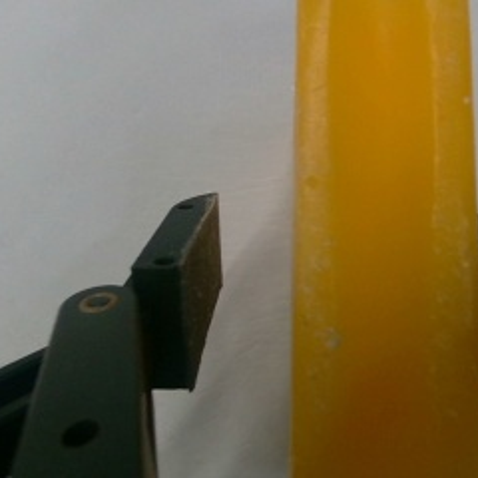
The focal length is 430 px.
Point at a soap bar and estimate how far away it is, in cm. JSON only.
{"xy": [389, 413], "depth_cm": 5.5}
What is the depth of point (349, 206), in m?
0.067
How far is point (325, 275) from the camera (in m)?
0.066
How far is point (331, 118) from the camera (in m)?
0.070
